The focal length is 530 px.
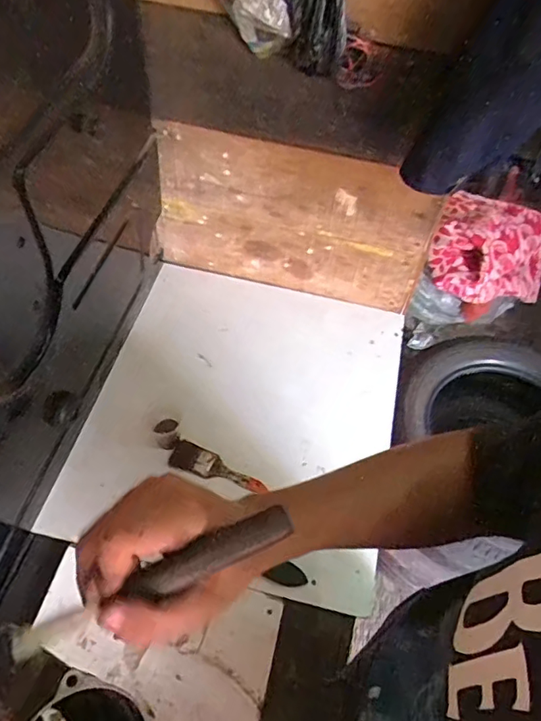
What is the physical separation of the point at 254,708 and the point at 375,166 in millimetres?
856

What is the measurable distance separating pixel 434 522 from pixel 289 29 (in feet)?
2.132

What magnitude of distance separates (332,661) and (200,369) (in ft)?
1.831

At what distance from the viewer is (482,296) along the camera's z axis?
1.855 meters

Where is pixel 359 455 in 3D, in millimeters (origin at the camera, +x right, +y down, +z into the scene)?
(175, 186, 1030)

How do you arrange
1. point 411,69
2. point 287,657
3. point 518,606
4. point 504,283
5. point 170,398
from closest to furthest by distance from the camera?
1. point 518,606
2. point 411,69
3. point 287,657
4. point 170,398
5. point 504,283

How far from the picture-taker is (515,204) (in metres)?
1.794

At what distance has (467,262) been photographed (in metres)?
1.768

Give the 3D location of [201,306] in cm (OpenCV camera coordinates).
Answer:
(-14.7, -11.6, 112.8)

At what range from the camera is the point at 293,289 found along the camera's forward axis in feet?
3.820

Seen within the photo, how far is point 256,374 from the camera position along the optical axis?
1.055 metres

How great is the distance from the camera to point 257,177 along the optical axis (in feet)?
3.195

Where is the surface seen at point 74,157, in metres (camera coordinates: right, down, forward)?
(-0.377, -0.390, 1.011)

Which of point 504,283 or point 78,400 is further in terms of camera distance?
point 504,283

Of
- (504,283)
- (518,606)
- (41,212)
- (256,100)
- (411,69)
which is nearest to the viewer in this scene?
(518,606)

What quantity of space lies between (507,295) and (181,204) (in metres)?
1.314

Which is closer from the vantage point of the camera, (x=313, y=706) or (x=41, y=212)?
(x=313, y=706)

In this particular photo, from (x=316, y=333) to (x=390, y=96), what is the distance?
1.555 ft

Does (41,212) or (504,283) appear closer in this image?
(41,212)

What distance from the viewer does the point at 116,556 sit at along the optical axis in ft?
0.823

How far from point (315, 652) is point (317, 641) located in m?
0.015

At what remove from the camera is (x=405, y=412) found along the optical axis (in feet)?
4.224

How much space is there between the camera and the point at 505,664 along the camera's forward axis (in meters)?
0.261
